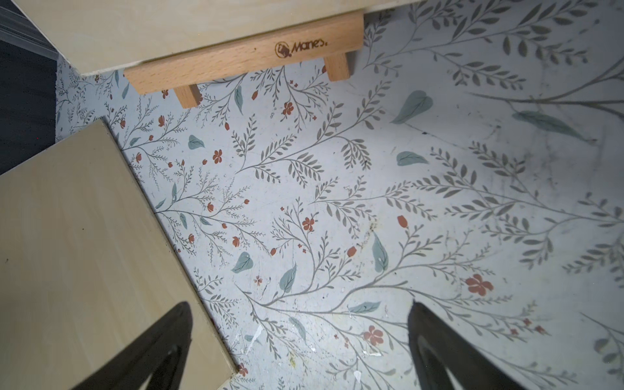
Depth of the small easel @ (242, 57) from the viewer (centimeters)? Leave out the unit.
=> 16.5
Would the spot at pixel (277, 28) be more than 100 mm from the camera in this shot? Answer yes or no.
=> yes
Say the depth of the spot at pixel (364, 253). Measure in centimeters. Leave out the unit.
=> 19.4
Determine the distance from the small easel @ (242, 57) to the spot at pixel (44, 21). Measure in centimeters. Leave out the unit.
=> 15.8
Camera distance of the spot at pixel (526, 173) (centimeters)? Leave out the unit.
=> 14.8
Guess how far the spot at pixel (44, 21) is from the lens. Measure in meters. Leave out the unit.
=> 0.169
